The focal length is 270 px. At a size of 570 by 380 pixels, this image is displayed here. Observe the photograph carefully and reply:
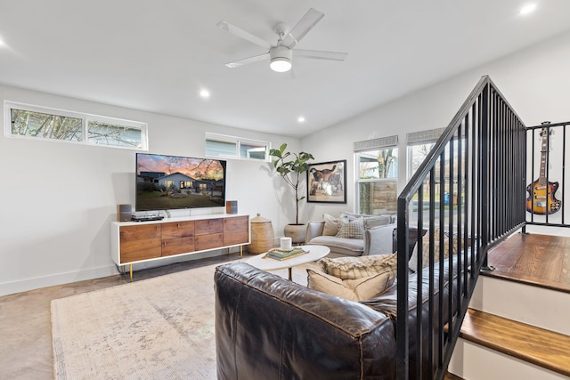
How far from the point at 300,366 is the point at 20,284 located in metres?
3.96

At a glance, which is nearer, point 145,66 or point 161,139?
point 145,66

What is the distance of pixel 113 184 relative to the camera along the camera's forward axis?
3.82 meters

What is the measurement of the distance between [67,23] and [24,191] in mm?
2132

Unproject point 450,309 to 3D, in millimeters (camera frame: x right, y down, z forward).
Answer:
(610, 440, 1003)

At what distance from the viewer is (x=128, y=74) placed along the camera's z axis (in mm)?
3053

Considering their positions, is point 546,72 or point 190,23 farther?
point 546,72

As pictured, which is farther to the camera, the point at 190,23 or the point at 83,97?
the point at 83,97

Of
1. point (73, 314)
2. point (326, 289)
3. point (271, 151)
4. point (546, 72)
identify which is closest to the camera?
point (326, 289)

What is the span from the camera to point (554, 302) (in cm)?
115

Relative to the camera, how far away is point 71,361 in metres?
1.90

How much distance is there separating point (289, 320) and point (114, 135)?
160 inches

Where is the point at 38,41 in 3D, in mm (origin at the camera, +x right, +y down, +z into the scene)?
(-2184, -1319, 2410)

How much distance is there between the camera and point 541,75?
3262 millimetres

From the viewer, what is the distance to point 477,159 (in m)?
1.27

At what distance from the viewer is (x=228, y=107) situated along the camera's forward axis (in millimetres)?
4199

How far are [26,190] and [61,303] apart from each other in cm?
145

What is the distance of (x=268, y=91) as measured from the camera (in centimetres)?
383

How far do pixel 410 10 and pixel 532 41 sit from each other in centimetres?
194

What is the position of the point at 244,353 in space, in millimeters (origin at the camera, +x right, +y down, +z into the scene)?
(-176, 713, 1183)

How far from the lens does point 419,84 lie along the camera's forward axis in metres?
4.04

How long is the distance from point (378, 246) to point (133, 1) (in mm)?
3579

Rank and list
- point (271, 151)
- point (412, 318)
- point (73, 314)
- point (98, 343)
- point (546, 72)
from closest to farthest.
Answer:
point (412, 318) → point (98, 343) → point (73, 314) → point (546, 72) → point (271, 151)
